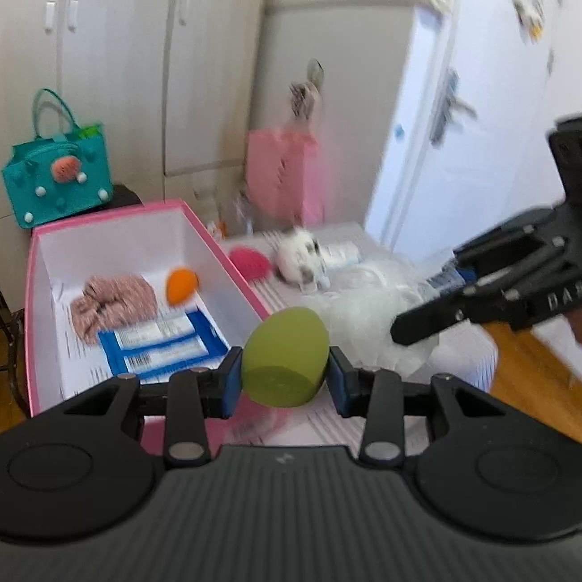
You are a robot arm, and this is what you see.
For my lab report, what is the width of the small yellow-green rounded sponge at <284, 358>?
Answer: Around 3.5 cm, I'd say.
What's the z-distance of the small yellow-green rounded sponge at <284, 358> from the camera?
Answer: The depth is 13.0 cm.
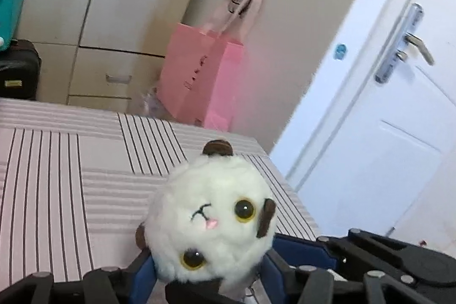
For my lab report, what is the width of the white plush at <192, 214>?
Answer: Around 6.1 cm, I'd say.
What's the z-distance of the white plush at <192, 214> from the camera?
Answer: The depth is 13.9 cm.
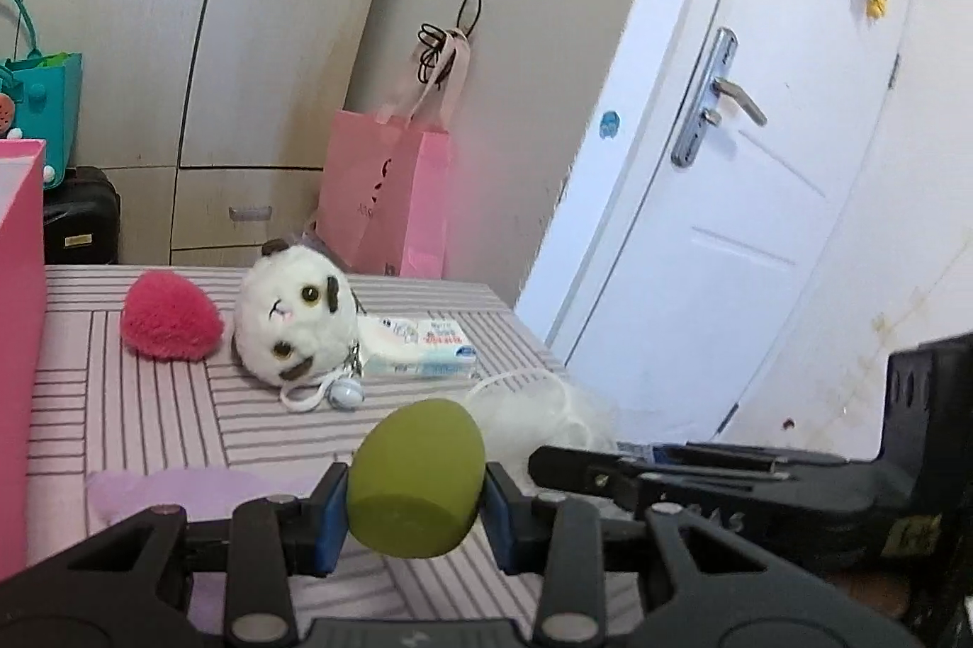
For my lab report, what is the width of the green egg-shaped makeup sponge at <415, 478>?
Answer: Around 3.5 cm, I'd say.
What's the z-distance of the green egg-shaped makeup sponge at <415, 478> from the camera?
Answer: The depth is 13.2 cm.
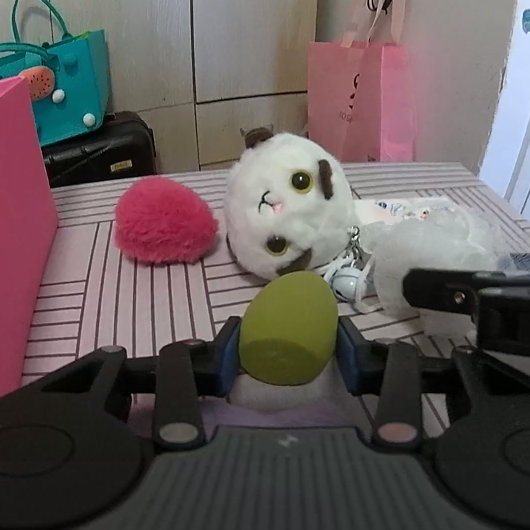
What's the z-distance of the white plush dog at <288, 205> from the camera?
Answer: The depth is 17.0 cm.
